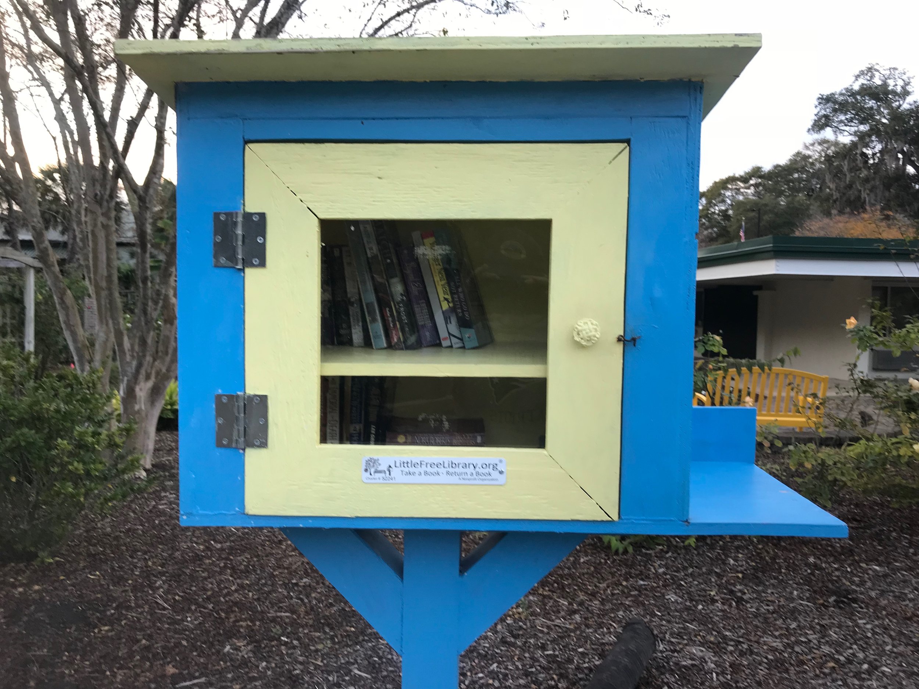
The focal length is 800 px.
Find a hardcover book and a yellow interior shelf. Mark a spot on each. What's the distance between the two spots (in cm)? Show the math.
Hardcover book: at (381, 284), depth ≈ 105.0 cm
Yellow interior shelf: at (439, 361), depth ≈ 99.0 cm
Difference across the image ≈ 12.7 cm
Depth difference = 105.0 - 99.0 = 6.0 cm
Total distance = sqrt(difference across the image^2 + depth difference^2) = sqrt(12.7^2 + 6.0^2) = 14.0 cm
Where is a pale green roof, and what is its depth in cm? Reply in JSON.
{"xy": [446, 61], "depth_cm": 88.0}
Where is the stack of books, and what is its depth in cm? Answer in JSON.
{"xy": [401, 290], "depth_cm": 105.7}
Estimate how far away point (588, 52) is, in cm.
85.3
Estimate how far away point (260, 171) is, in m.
0.93
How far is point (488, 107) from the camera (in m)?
0.92
